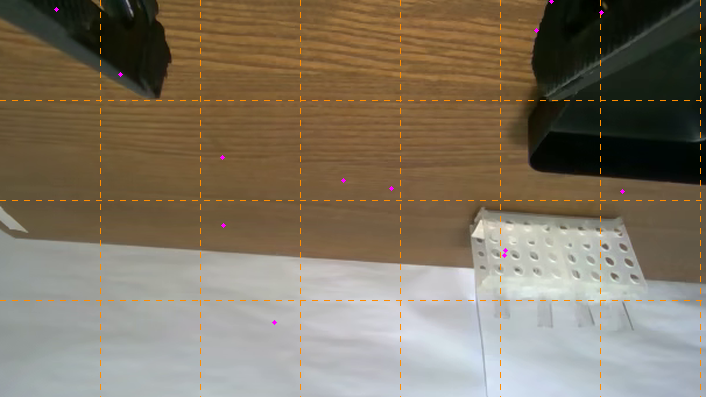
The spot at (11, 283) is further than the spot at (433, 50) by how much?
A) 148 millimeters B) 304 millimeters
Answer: B) 304 millimeters
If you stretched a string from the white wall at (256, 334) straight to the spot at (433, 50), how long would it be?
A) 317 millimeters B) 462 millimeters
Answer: B) 462 millimeters
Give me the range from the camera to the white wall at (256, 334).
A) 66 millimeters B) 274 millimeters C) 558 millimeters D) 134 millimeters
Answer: C) 558 millimeters
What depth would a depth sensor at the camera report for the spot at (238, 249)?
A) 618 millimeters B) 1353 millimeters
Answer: A) 618 millimeters
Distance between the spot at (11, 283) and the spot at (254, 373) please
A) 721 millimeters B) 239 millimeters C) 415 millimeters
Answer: C) 415 millimeters
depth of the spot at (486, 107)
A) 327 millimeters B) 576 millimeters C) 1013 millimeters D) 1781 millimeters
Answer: A) 327 millimeters
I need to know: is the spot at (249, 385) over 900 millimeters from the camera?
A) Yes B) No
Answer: B) No
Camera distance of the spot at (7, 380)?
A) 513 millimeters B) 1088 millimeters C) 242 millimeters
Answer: A) 513 millimeters
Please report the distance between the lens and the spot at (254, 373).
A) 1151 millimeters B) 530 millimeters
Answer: B) 530 millimeters
